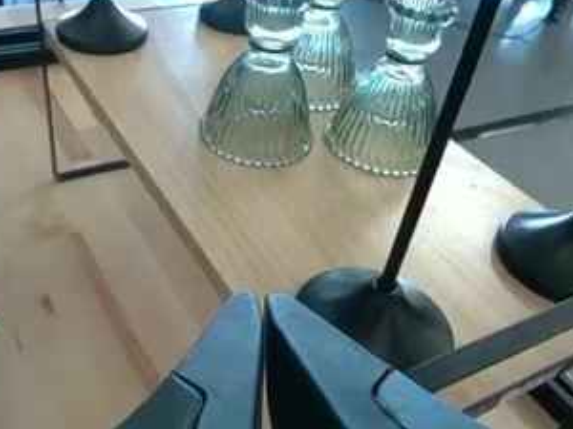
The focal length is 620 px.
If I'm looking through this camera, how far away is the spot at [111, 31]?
43.6 cm
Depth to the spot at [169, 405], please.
6.6 cm
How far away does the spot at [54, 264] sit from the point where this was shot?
46.2 cm
